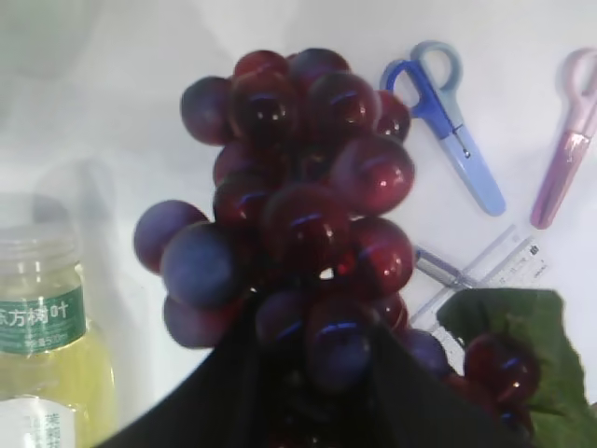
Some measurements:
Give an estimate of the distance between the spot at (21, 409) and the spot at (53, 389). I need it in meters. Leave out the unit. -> 0.016
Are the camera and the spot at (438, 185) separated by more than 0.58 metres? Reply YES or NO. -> NO
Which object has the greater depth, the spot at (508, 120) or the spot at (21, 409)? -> spot at (508, 120)
